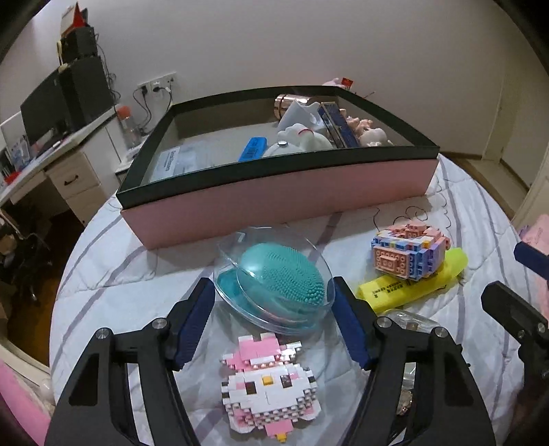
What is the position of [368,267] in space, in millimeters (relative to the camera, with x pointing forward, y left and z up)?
(133, -68, -29)

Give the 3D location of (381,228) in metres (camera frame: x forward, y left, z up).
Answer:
(0.155, -0.091, -0.002)

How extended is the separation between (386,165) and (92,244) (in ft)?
0.92

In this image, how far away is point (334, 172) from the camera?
139 millimetres

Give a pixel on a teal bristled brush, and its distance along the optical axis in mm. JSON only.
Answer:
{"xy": [278, 278], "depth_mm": 100}

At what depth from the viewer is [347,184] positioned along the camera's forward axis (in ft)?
0.49

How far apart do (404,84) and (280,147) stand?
5.558 feet

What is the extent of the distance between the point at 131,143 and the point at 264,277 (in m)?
1.29

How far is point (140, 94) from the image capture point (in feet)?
2.90

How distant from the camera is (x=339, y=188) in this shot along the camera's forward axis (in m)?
0.15

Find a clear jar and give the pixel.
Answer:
[408, 323]

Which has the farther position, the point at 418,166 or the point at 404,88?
the point at 404,88

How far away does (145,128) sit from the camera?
1.05 m

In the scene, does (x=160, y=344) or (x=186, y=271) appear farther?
(x=186, y=271)

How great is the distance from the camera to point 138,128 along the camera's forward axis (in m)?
0.99

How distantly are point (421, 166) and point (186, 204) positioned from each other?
0.20 meters

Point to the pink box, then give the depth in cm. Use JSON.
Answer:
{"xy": [275, 202], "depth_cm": 14.9}

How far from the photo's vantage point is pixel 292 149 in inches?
5.74

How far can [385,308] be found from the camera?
10.7cm

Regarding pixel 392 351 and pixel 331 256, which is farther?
pixel 331 256
